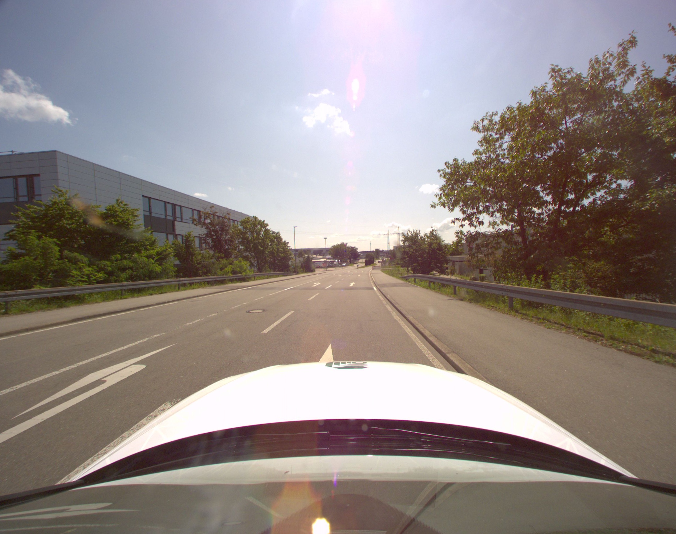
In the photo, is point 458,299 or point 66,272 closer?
point 458,299

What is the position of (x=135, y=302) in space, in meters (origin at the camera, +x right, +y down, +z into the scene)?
(-8.88, 1.55, 10.82)

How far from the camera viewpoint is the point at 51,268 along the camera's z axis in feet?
33.9

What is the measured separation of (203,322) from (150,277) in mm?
12879

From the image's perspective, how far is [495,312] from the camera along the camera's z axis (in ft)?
22.3

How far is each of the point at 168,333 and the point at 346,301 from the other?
659 centimetres

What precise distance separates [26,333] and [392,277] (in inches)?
1041

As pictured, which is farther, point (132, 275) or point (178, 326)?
point (132, 275)

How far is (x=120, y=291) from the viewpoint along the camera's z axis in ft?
40.0

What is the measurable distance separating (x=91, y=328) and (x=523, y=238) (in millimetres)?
16990

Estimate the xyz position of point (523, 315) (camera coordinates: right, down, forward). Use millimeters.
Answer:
(4379, 1187, 6117)

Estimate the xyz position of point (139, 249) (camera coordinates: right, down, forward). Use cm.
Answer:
(-1262, -98, 1572)

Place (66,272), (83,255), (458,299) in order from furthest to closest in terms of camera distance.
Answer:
(83,255) > (66,272) > (458,299)

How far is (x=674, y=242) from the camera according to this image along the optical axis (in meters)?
6.18

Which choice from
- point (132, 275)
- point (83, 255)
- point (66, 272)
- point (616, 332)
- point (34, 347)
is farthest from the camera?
point (132, 275)

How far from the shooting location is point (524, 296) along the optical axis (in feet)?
20.8

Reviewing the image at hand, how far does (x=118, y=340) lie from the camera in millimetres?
5385

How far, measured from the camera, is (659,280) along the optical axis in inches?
246

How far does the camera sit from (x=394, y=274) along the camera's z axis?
31067 millimetres

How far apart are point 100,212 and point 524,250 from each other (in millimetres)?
21203

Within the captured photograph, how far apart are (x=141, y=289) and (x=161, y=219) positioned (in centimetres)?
2561

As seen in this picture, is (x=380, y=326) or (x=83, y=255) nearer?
(x=380, y=326)

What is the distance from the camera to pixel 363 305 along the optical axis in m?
9.70
